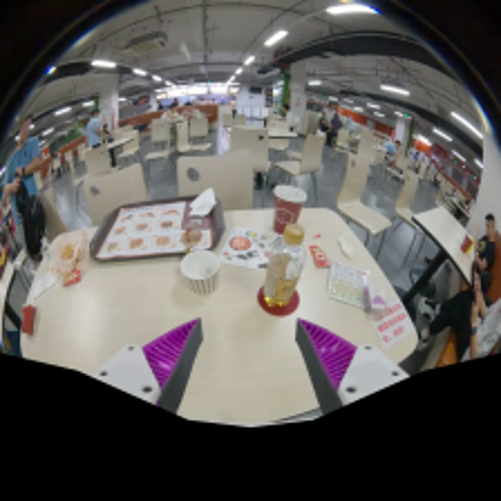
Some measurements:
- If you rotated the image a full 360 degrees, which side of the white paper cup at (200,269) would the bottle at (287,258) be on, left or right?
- right
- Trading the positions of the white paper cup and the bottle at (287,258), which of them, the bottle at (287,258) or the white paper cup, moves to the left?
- the bottle
